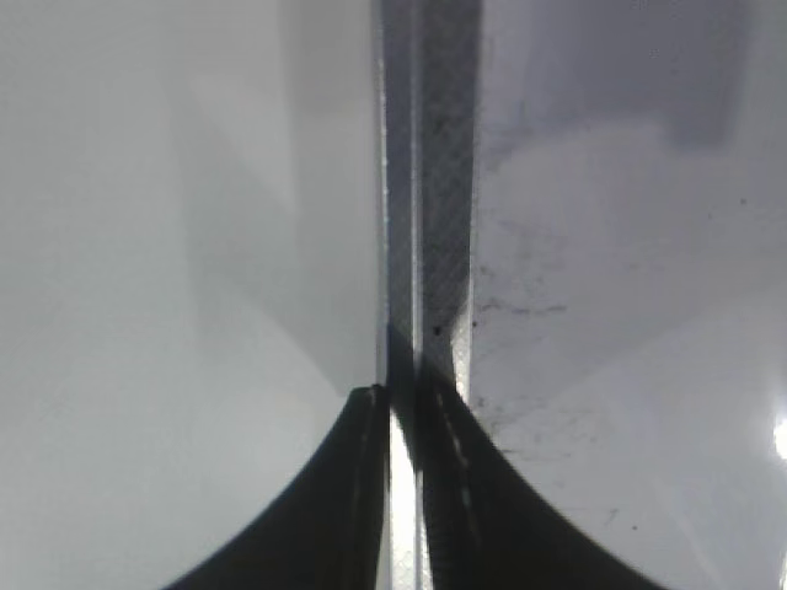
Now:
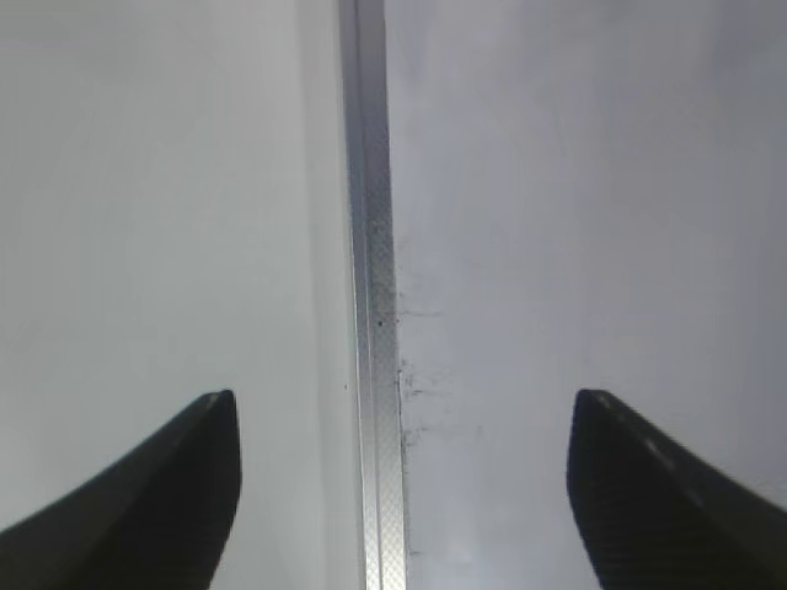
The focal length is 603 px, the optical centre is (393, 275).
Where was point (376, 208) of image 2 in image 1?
[435, 50]
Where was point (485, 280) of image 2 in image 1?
[667, 225]
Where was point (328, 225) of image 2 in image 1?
[317, 92]
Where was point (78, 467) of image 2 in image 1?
out of view
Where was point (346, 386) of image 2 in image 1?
hidden
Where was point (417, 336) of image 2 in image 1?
[506, 335]
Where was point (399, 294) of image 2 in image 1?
[474, 252]
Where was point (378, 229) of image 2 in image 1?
[435, 104]
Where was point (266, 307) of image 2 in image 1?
[183, 277]
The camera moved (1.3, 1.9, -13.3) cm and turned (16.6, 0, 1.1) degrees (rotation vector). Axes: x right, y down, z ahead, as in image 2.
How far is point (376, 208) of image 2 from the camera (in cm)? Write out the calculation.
Same point in image 1: (435, 50)
Lens distortion: small
With the camera's turn undone = (435, 50) rotated by (-16.6, 0, -1.1) degrees = (430, 234)
Parallax in x = 430 − 376 = 54 px
Pixels from centre = 430 − 393 = 37 px
Depth = (focal length × move right − pixels from centre × move ahead) ÷ parallax = (603 × 1.3 − 37 × (-13.3)) ÷ 54 = (783.9 − (-492.1)) ÷ 54 = 1276 ÷ 54 = 23.6 cm
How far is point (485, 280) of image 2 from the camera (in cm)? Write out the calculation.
Same point in image 1: (667, 225)
Lens distortion: small
With the camera's turn undone = (667, 225) rotated by (-16.6, 0, -1.1) degrees = (672, 396)
Parallax in x = 672 − 485 = 187 px
Pixels from centre = 672 − 393 = 279 px
Depth = (focal length × move right − pixels from centre × move ahead) ÷ parallax = (603 × 1.3 − 279 × (-13.3)) ÷ 187 = (783.9 − (-3710.7)) ÷ 187 = 4494.6 ÷ 187 = 24.0 cm
